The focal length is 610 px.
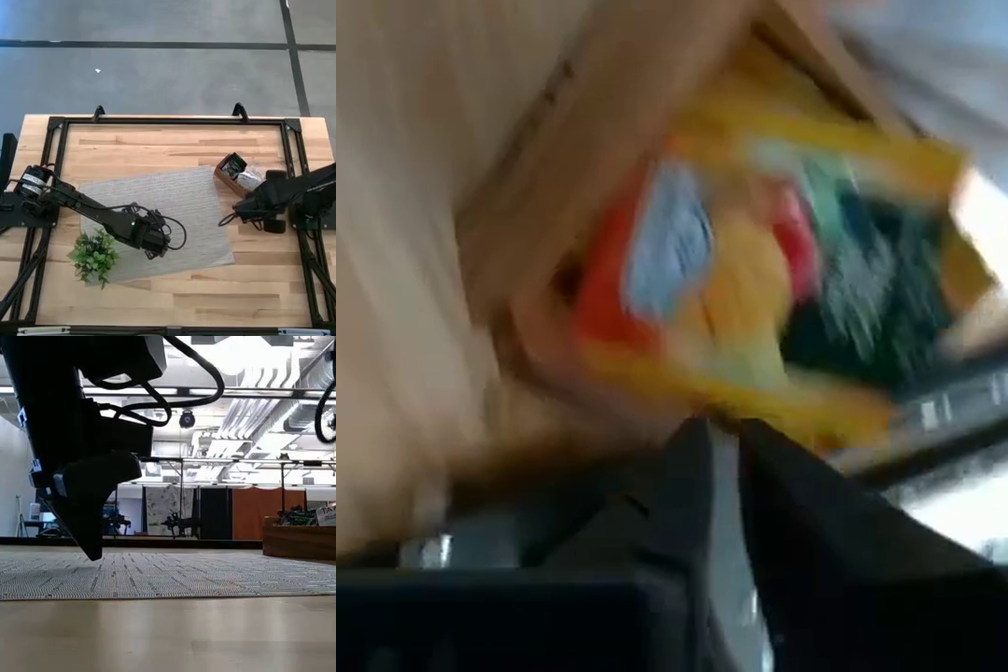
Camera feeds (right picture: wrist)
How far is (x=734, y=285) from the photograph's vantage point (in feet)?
0.499

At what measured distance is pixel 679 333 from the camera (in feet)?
0.506

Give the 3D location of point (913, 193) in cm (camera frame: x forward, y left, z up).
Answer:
(14.9, -5.9, 3.5)

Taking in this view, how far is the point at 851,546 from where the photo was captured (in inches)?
2.49

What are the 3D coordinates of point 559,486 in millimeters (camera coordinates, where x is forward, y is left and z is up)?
(212, 39, -53)

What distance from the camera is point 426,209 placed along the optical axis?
0.154 metres

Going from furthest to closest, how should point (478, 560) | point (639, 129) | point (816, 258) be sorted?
1. point (478, 560)
2. point (816, 258)
3. point (639, 129)

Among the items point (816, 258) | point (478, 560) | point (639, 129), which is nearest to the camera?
point (639, 129)

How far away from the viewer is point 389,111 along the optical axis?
13.8 centimetres

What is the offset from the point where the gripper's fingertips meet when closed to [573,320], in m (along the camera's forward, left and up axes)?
(0.041, 0.035, 0.023)

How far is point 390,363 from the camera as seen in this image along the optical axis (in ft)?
0.570

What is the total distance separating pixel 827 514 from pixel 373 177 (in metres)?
0.130

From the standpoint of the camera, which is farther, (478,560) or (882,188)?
(478,560)

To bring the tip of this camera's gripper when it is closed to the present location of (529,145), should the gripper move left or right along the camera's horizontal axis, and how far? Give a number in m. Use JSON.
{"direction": "left", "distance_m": 0.046}

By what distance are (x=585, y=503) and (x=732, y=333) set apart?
0.087 meters

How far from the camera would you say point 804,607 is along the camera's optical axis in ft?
0.242

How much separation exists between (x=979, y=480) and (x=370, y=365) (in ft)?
1.068

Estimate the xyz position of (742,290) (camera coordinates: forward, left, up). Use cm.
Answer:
(15.3, -1.8, 1.1)

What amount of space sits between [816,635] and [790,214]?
0.338ft

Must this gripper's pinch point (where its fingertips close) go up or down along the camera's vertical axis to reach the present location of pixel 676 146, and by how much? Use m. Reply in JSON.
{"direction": "up", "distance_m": 0.063}

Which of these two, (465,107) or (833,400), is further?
(833,400)

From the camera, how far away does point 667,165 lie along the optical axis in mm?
140

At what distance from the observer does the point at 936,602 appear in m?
0.045

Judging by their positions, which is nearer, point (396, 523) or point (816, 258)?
point (816, 258)

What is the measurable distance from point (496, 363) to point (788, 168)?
0.339 feet

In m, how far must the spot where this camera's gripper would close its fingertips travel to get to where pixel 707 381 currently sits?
0.051

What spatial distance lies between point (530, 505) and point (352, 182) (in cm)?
11.5
